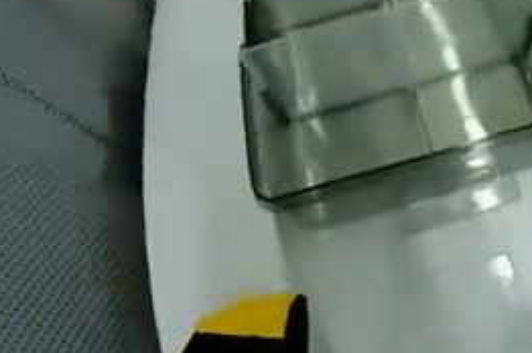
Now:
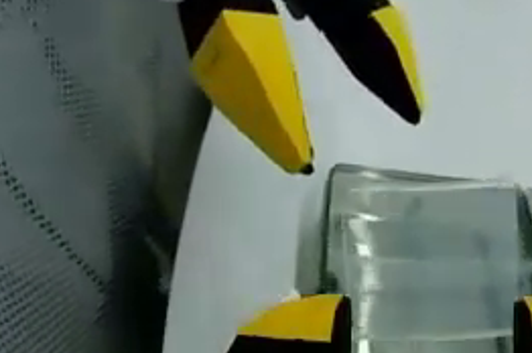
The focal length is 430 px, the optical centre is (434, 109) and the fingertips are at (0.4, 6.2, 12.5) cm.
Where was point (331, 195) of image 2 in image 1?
out of view
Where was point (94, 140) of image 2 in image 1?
[72, 25]
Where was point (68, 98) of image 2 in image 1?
[39, 1]
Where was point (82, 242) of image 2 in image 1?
[74, 105]
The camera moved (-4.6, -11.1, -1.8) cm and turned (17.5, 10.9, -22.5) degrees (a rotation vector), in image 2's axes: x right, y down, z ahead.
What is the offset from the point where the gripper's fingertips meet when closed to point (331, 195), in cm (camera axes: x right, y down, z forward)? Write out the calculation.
Same point in image 1: out of view, so can't triangulate
Depth ≈ 21.4 cm
Right of the camera ≈ -5.3 cm
Down from the camera ≈ 4.5 cm
From the fingertips = (right, down, depth) - fingertips = (-5.3, 4.5, 21.4) - (0.4, 6.2, 12.5) = (-5.7, -1.7, 8.9) cm
Between the fingers? no
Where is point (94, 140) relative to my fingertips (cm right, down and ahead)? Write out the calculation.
Same point in image 1: (72, 25)
Lens distortion: too large to triangulate
Depth ≈ 18.6 cm
Right of the camera ≈ -19.1 cm
Down from the camera ≈ 1.8 cm
From the fingertips = (right, down, depth) - fingertips = (-19.1, 1.8, 18.6) - (0.4, 6.2, 12.5) = (-19.5, -4.4, 6.1) cm
Between the fingers? no
